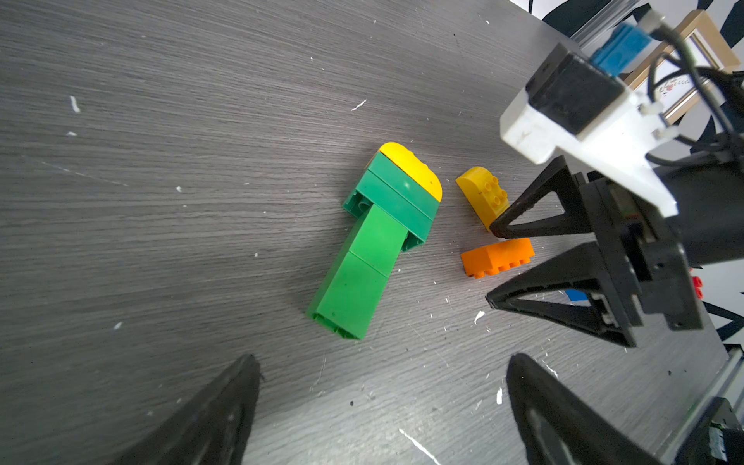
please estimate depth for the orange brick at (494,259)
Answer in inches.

8.7 in.

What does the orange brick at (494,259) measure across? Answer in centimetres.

2.4 cm.

